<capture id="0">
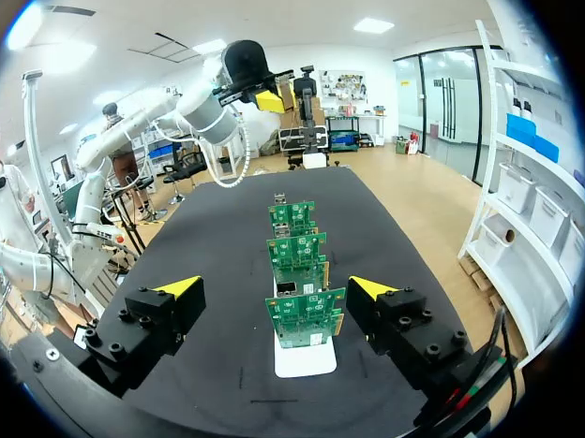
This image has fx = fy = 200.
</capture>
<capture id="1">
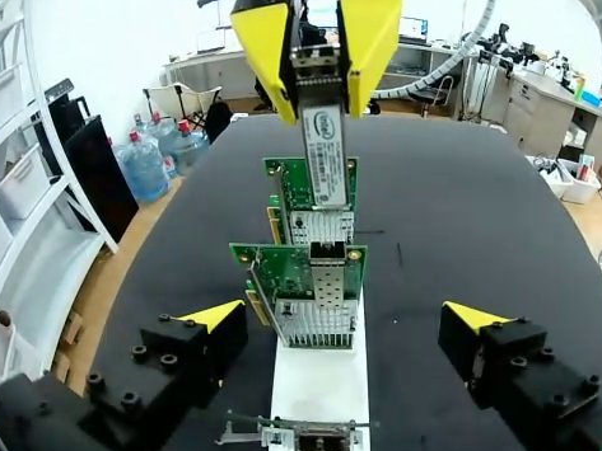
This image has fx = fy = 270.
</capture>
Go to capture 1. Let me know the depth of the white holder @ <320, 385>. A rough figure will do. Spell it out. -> Twenty centimetres.
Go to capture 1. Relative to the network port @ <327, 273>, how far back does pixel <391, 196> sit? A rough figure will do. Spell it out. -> Twenty-four centimetres.
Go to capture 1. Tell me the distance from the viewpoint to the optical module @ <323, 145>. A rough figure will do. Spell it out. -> Ten centimetres.
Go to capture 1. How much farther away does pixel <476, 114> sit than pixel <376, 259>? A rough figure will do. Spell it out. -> One hundred sixty-four centimetres.
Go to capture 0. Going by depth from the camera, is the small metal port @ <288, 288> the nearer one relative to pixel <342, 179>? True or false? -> True.
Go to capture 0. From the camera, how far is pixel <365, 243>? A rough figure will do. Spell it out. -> Forty centimetres.
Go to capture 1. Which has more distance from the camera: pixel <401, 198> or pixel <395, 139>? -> Pixel <395, 139>.
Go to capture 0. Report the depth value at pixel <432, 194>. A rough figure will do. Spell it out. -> One hundred ninety-nine centimetres.
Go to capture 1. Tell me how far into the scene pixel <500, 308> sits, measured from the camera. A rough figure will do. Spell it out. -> Twenty-two centimetres.
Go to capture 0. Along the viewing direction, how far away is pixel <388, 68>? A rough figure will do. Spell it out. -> Three hundred twenty-four centimetres.
